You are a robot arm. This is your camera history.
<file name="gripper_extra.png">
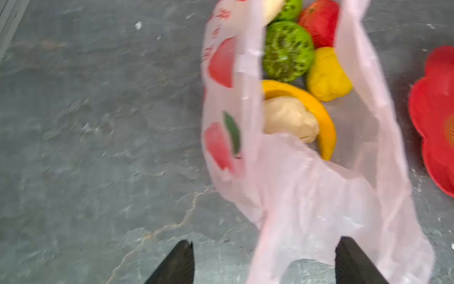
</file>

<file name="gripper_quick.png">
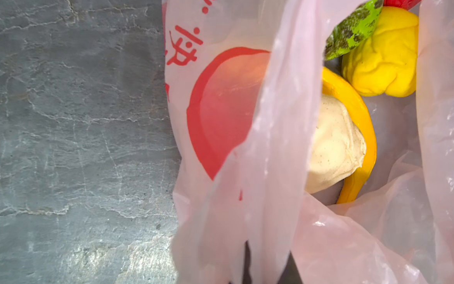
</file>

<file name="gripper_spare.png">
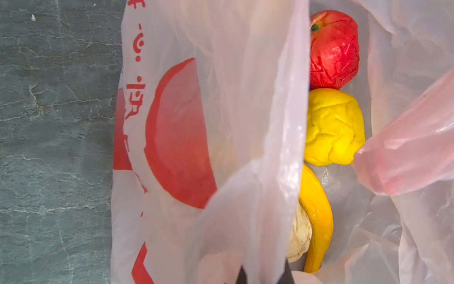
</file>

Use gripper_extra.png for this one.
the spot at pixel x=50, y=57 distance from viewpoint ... 378 millimeters
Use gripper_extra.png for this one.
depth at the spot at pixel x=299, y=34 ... 319 millimeters
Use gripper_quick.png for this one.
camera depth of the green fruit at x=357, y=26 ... 167 millimeters
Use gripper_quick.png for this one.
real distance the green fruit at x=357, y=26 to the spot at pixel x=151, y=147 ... 168 millimeters
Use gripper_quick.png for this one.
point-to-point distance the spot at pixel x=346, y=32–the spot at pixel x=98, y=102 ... 178 millimeters
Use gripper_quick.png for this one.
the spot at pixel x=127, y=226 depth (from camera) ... 200 millimeters
